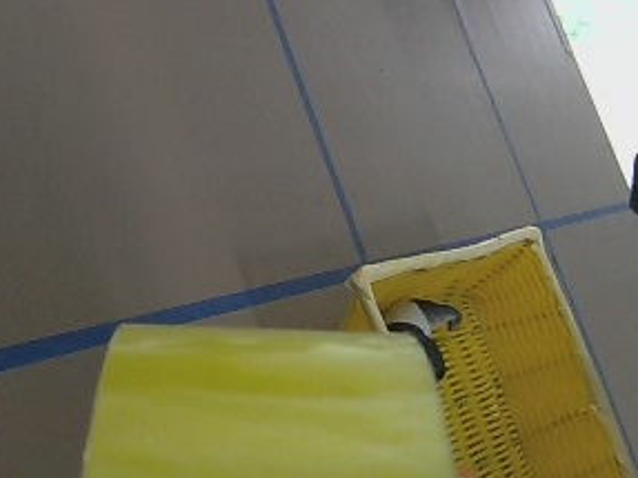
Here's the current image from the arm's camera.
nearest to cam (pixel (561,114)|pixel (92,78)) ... pixel (92,78)
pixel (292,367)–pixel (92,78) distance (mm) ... 436
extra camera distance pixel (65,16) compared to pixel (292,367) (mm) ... 404
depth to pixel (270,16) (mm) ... 771
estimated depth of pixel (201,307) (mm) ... 579
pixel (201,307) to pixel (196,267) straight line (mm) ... 24
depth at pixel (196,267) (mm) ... 587
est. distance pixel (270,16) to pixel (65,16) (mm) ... 236
